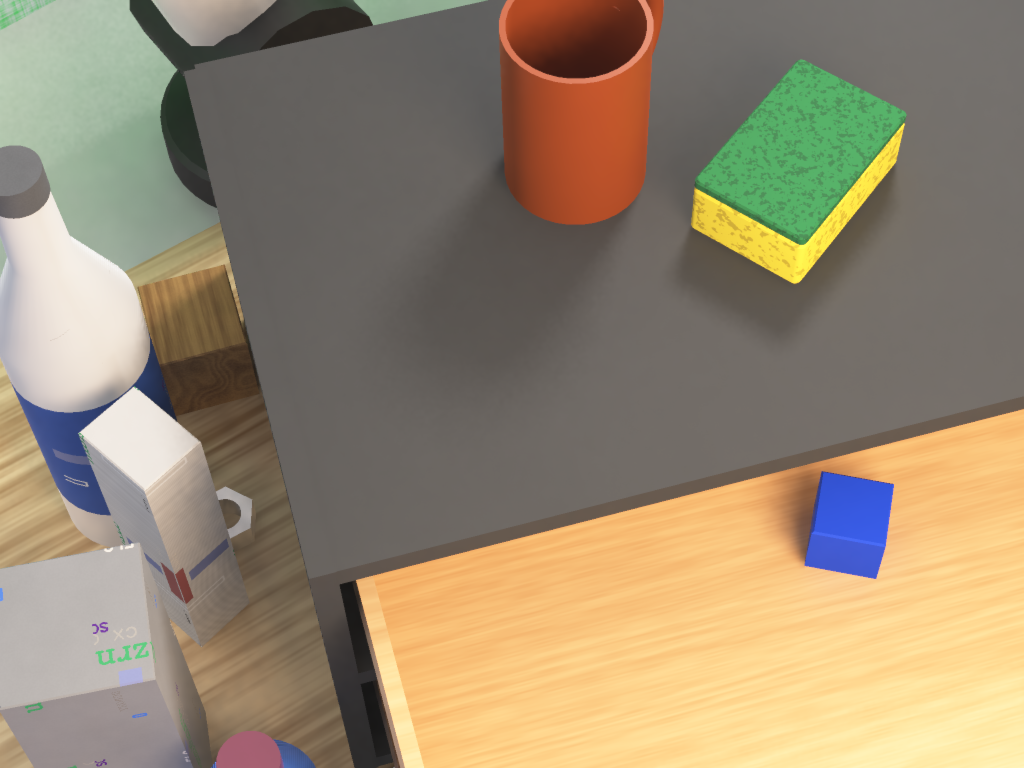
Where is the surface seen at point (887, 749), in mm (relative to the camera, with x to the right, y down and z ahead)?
(178, 173, 929)

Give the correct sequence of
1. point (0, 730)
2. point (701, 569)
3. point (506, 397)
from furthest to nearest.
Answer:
point (0, 730) > point (701, 569) > point (506, 397)

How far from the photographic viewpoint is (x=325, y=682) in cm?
108.9

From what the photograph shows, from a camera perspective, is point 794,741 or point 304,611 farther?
point 304,611

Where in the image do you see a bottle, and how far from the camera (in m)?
(67, 336), 0.969 m

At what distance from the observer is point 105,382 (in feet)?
3.28

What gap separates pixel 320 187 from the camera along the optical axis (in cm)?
98.4

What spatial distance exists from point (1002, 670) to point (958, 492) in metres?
0.10

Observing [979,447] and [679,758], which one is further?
[979,447]

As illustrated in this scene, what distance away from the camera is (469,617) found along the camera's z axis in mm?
971

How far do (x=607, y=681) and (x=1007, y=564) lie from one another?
0.692ft

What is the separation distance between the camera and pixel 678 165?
3.237 feet

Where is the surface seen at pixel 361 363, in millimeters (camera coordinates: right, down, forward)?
(-71, -10, 927)

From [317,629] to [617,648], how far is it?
0.22 meters

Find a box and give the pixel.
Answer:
(167,511)

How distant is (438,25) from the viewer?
1.04 metres

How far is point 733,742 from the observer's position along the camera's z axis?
0.93m

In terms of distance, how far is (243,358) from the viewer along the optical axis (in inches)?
45.52

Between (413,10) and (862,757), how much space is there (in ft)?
2.16
